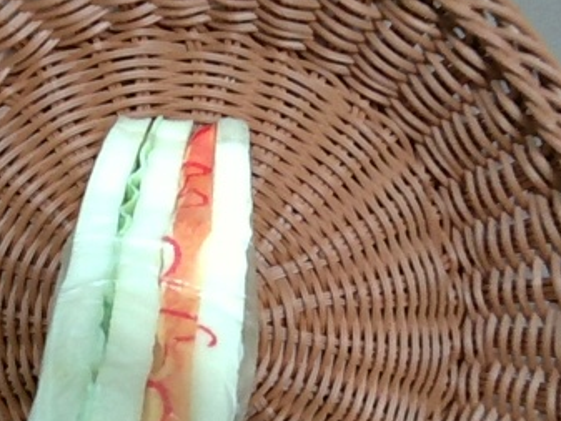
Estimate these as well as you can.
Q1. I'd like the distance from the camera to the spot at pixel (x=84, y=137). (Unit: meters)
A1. 0.236

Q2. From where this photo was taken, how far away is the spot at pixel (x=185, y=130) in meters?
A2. 0.206

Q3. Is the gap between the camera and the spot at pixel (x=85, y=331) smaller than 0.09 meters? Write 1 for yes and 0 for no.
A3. 0

